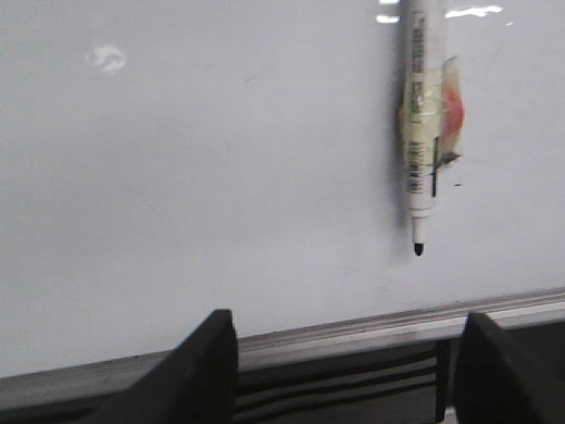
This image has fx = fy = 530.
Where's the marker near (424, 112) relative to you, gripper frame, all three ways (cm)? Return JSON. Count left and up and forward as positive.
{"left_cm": -3.4, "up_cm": 2.6, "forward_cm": 12.6}
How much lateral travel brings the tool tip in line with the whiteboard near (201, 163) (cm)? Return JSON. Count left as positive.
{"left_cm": 6.7}
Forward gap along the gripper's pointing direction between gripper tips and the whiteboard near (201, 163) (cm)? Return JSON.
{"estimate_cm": 14.7}
